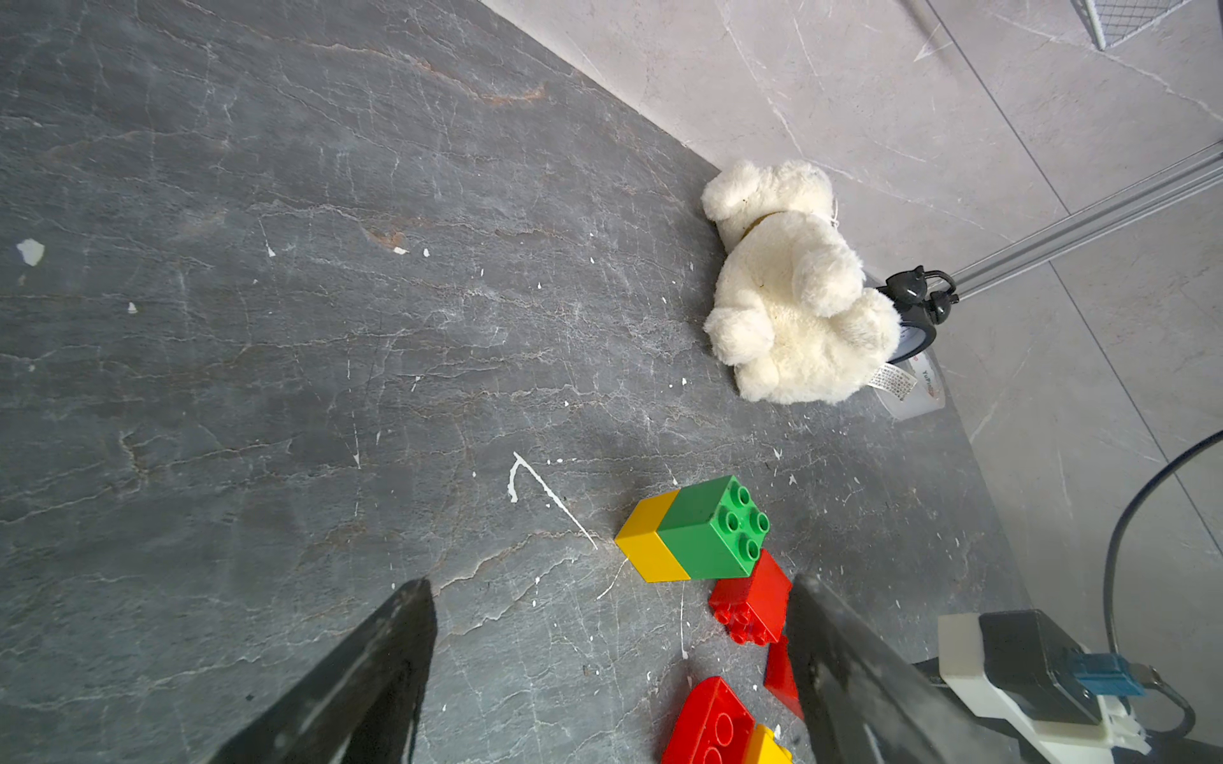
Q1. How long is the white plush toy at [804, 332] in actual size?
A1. ~226 mm.

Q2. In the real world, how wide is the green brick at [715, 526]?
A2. ~48 mm.

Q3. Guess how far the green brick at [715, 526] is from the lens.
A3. ~198 mm.

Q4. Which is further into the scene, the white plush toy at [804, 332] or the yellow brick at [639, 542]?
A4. The white plush toy.

